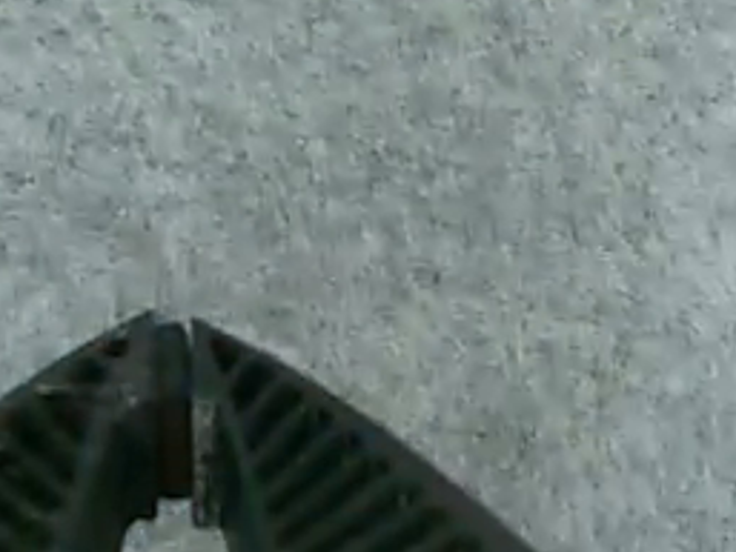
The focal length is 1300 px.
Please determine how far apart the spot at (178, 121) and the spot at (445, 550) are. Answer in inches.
It comes to 4.4 in.
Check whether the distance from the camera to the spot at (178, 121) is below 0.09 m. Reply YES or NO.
NO
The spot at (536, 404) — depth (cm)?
Around 21.0 cm.
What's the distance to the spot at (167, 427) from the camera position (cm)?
The depth is 12.5 cm.
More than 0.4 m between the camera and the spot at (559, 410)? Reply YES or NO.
NO
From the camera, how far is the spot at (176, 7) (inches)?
7.9 in.
